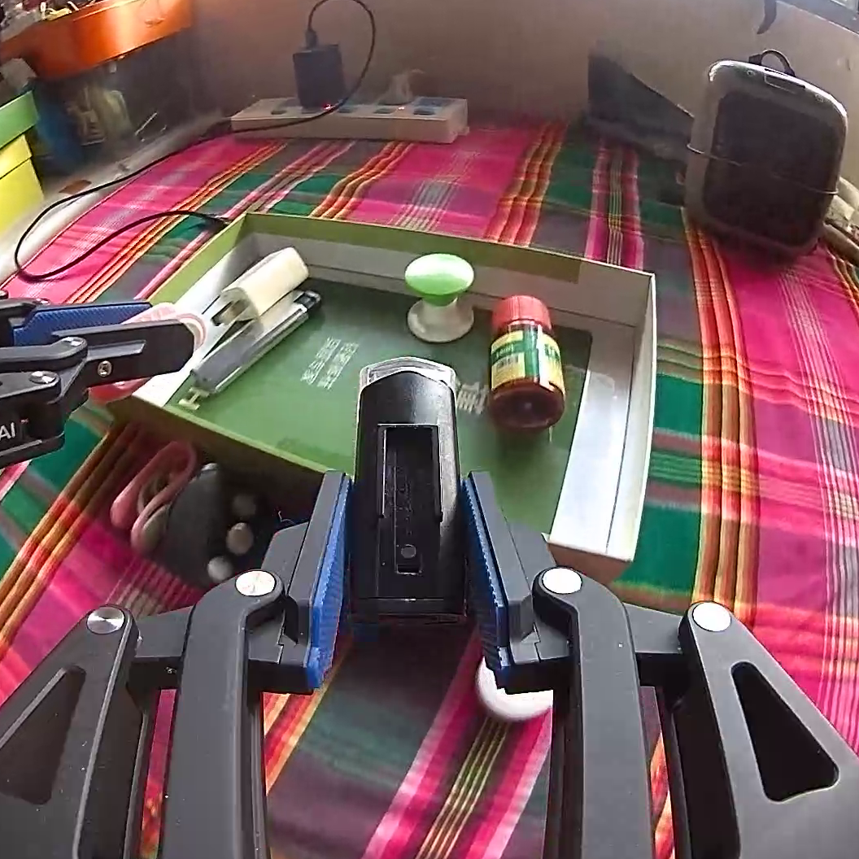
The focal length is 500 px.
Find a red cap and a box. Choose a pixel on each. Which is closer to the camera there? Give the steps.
Red cap: pixel (515, 309), depth ≈ 21.9 cm
Box: pixel (573, 481), depth ≈ 19.1 cm
Depths: 19.1 < 21.9
Closer to the camera: box
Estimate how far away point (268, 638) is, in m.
0.068
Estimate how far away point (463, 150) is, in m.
0.433
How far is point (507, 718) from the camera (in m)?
0.118
